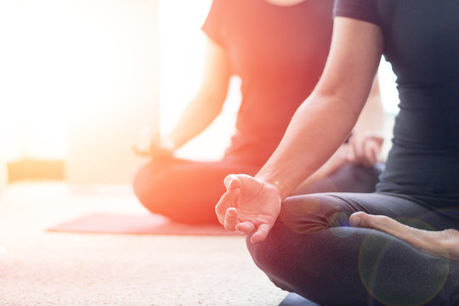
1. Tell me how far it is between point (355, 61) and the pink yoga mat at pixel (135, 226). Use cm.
137
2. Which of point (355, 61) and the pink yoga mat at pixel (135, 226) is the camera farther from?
pink yoga mat at pixel (135, 226)
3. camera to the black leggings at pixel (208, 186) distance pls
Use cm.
289
